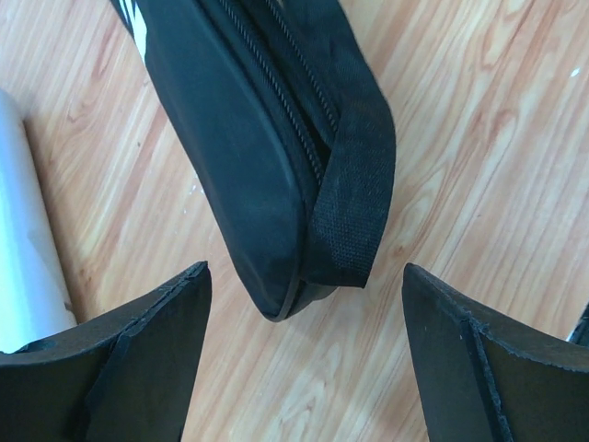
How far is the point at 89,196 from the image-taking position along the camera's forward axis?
0.306 m

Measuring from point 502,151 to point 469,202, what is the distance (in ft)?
0.084

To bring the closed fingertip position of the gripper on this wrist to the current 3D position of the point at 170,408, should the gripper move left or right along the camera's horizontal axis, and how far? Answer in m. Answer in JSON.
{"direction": "left", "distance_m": 0.037}

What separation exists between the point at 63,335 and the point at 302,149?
0.087 meters

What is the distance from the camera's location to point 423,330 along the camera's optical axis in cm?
11.9

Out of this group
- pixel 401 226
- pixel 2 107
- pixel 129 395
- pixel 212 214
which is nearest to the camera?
pixel 129 395

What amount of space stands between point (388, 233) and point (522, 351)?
0.116 meters

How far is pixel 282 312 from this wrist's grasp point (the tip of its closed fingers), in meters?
0.018

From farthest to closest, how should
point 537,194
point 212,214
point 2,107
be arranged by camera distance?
1. point 2,107
2. point 212,214
3. point 537,194

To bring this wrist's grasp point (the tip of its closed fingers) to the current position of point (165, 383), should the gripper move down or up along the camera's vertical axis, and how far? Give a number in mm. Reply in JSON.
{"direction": "down", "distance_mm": 22}

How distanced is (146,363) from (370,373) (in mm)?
119

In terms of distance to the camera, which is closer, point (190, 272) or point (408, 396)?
point (190, 272)

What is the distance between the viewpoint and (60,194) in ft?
1.068

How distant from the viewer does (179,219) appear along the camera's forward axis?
0.256 m

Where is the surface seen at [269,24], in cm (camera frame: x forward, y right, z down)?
(14.6, -0.9, -7.2)

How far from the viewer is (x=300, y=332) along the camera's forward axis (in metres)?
0.201

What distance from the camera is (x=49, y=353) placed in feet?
0.225

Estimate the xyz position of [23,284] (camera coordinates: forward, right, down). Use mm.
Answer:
(259, -174, 41)

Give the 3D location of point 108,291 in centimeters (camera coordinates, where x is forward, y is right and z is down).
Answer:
(27.8, -12.9, 4.9)

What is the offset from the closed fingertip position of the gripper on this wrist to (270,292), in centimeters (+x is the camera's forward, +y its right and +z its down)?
(-0.4, -1.3, 0.7)

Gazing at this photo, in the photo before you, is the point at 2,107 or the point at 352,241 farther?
the point at 2,107

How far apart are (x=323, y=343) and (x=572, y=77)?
0.524 feet

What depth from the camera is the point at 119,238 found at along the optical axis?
0.281 m

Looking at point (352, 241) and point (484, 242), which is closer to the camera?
point (352, 241)

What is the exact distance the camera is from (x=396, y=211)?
7.33 inches

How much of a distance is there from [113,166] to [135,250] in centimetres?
7.1

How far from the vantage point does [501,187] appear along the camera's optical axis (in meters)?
0.165
